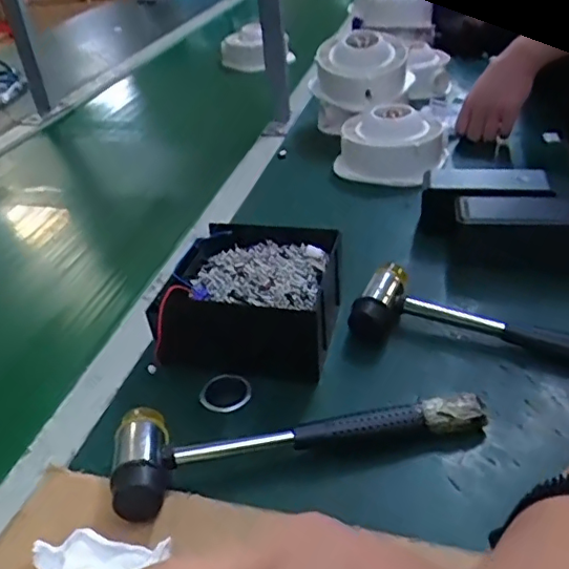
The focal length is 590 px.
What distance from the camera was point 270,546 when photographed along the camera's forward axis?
0.405 ft

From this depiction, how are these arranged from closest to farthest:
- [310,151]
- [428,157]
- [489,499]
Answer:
[489,499] → [428,157] → [310,151]

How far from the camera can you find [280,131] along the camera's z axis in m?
0.919

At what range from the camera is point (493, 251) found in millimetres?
587

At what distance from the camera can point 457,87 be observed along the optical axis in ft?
3.369

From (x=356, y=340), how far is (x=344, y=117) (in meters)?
0.488

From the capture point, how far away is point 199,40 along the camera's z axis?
6.525 ft

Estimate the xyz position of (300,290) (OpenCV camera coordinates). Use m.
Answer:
(0.013, 0.005, 0.471)

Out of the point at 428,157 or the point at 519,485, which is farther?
the point at 428,157

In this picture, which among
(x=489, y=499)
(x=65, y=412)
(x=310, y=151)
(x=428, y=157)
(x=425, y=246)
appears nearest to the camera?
(x=489, y=499)

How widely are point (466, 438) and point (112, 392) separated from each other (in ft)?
0.892

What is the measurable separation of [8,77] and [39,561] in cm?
114.4

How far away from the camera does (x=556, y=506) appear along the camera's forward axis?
0.227 metres

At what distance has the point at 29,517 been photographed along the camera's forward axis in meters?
0.380

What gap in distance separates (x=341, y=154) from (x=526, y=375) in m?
0.420

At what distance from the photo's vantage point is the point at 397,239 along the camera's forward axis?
0.653 metres

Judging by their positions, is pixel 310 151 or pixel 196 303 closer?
pixel 196 303

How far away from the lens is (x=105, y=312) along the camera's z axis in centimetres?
94.6

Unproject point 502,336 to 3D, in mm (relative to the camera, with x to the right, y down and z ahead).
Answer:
(177, 42, 483)

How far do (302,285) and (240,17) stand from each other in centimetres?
223.6

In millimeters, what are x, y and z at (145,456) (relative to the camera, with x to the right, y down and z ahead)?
(-89, 109, 378)

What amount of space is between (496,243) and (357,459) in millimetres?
285

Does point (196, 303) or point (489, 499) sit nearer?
point (489, 499)
